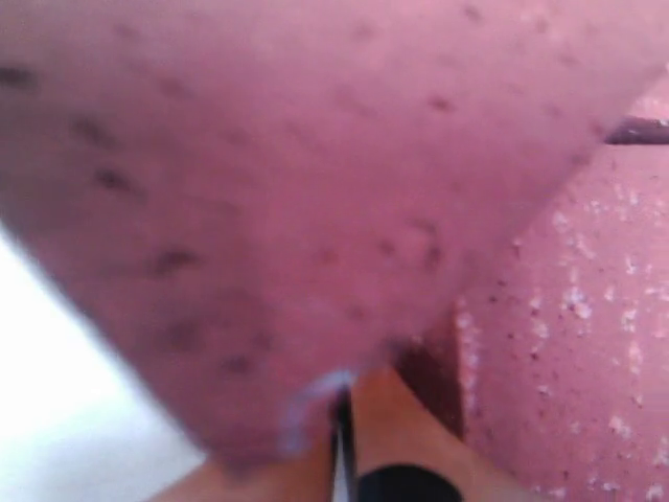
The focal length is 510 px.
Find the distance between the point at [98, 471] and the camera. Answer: Somewhere near 11.7 cm.
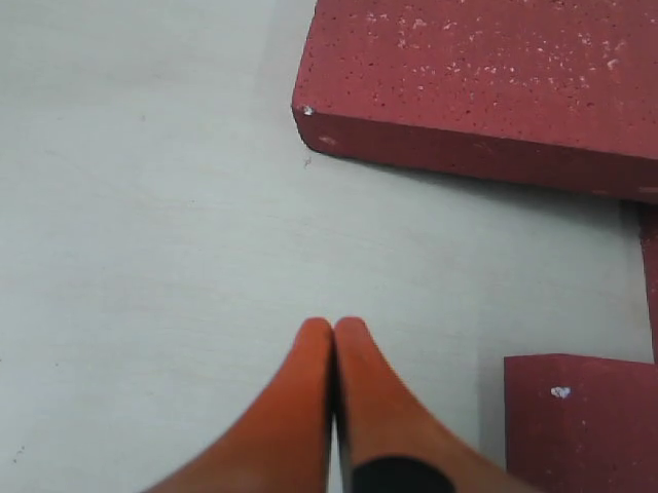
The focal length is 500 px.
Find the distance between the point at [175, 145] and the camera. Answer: Somewhere near 27.8 cm.
